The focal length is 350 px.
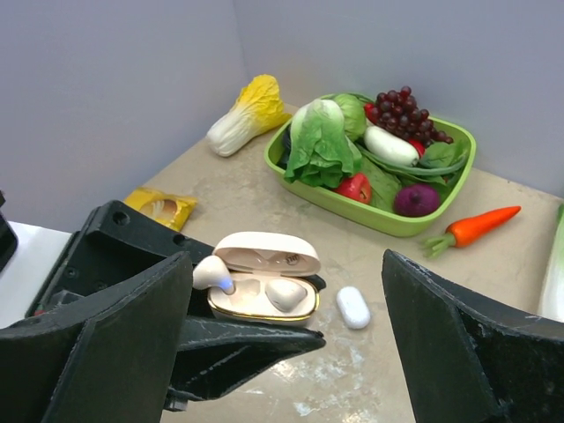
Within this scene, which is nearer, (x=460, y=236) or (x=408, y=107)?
(x=460, y=236)

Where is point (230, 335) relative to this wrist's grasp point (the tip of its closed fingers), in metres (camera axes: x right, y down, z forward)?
(-0.026, 0.037, 0.010)

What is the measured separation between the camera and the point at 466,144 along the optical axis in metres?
0.633

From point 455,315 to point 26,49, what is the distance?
0.695 metres

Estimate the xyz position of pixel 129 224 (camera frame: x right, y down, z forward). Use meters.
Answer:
(-0.082, 0.004, 0.177)

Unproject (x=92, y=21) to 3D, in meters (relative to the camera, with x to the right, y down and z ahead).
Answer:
(-0.336, -0.335, 0.587)

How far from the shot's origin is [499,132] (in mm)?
627

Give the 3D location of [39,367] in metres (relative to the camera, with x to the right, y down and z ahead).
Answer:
(-0.043, 0.026, 0.059)

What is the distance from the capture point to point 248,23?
2.689 ft

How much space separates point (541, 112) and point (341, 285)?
17.09 inches

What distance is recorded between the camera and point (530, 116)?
1.889 feet

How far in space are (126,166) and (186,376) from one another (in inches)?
26.65

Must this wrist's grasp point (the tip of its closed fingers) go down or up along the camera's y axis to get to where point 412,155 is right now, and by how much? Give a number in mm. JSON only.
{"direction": "up", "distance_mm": 130}

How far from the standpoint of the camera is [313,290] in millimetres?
176

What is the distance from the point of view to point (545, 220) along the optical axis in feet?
1.969

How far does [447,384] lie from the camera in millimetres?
87

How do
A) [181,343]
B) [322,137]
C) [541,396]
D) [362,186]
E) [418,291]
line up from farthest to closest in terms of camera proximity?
[362,186] > [322,137] > [181,343] > [418,291] > [541,396]

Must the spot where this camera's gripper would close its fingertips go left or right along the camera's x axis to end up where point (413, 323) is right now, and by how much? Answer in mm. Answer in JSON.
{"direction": "right", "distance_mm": 41}

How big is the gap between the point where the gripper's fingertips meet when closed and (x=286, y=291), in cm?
2.2

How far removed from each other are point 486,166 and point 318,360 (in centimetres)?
50.5

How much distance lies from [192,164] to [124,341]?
74.5 centimetres

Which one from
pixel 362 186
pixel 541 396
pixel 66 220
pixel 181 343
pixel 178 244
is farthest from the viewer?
pixel 66 220

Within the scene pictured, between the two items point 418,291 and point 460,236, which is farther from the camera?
point 460,236

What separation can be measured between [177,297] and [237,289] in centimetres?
4.5

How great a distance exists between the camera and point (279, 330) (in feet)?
0.535

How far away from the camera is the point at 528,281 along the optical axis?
0.534 m

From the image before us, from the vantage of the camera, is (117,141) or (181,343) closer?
(181,343)
